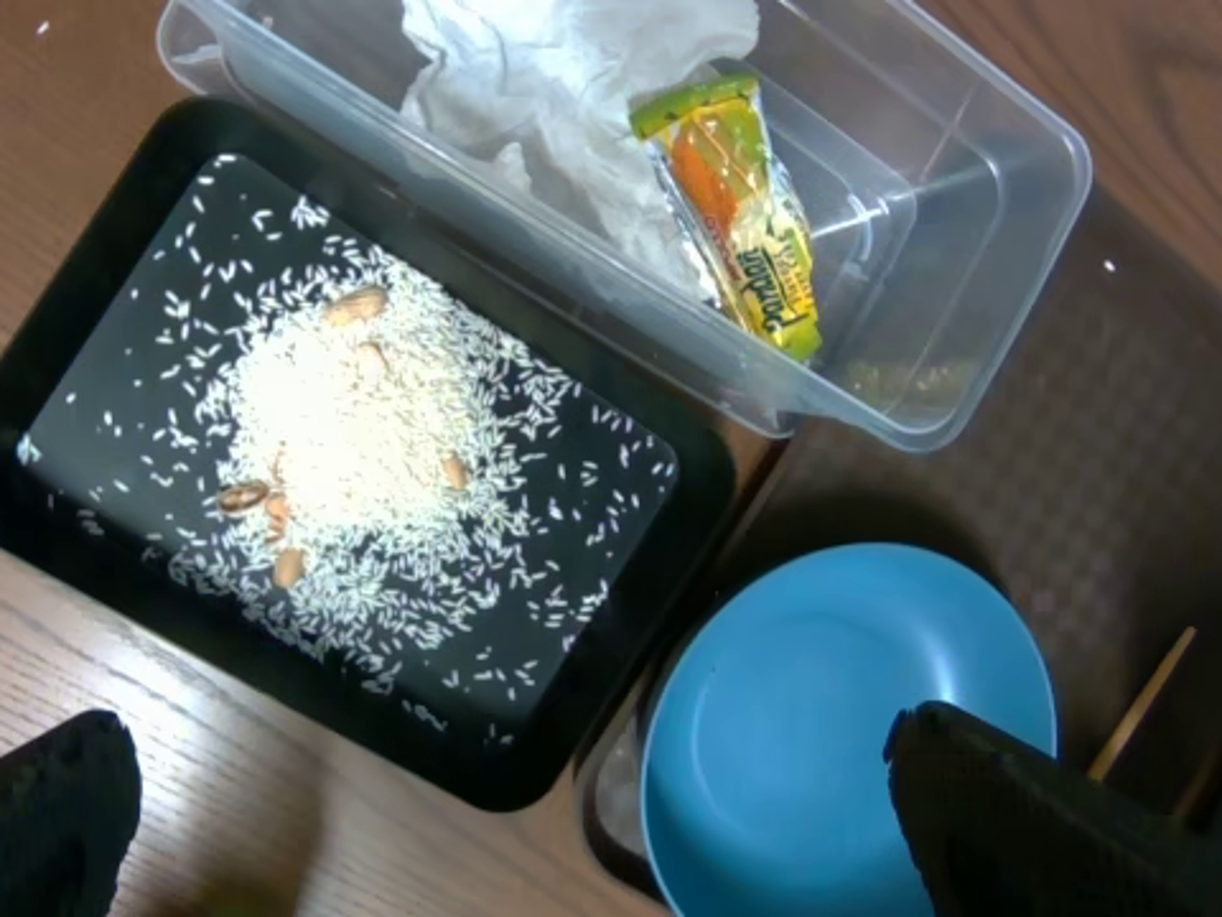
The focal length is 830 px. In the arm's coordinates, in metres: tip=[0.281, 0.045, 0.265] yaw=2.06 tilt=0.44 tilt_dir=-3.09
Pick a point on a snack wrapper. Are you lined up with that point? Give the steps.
Snack wrapper: pixel (701, 128)
Going straight down, the gripper lands at: (380, 501)
Error right in the image ≈ 0.123 m
Error up in the image ≈ 0.153 m
Image right, in the arm's axes = (cos(yaw), sin(yaw)) = (cos(2.06), sin(2.06)) = (-0.470, 0.883)
Image up, in the arm's axes = (-sin(yaw), cos(yaw)) = (-0.883, -0.470)
Move = error right × image right + error up × image up = 0.123 × (-0.470, 0.883) + 0.153 × (-0.883, -0.470) = (-0.193, 0.037) m
New position = tip + move = (0.281, 0.045) + (-0.193, 0.037) = (0.088, 0.082) m
Distance to move = √((-0.193)² + 0.037²) = 0.197 m
Lined up (within 0.02 m)? 0.197 ≥ 0.02, so no
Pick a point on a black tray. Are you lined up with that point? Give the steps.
Black tray: pixel (492, 773)
Going straight down, the gripper lands at: (380, 501)
Error right in the image ≈ 0.049 m
Error up in the image ≈ -0.122 m
Image right, in the arm's axes = (cos(yaw), sin(yaw)) = (cos(2.06), sin(2.06)) = (-0.470, 0.883)
Image up, in the arm's axes = (-sin(yaw), cos(yaw)) = (-0.883, -0.470)
Move = error right × image right + error up × image up = 0.049 × (-0.470, 0.883) + (-0.122) × (-0.883, -0.470) = (0.085, 0.101) m
New position = tip + move = (0.281, 0.045) + (0.085, 0.101) = (0.366, 0.146) m
Distance to move = √(0.085² + 0.101²) = 0.132 m
Lined up (within 0.02 m)? 0.132 ≥ 0.02, so no
